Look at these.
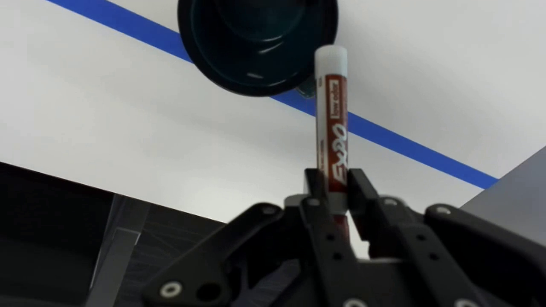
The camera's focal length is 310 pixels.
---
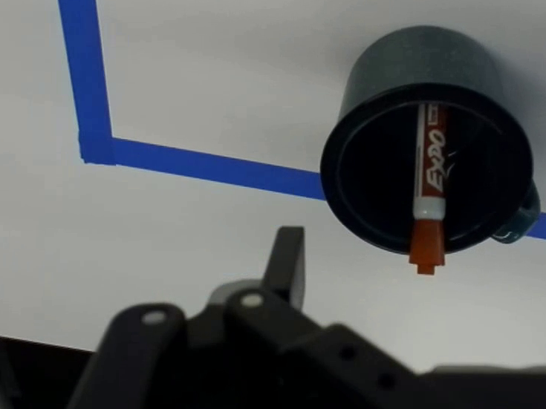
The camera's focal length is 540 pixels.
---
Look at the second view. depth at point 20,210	475 millimetres
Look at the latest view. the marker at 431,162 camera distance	275 millimetres
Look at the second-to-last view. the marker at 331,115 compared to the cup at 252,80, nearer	the marker
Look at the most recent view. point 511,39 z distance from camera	297 millimetres
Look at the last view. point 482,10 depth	291 millimetres
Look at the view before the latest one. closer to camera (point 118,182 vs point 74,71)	point 74,71
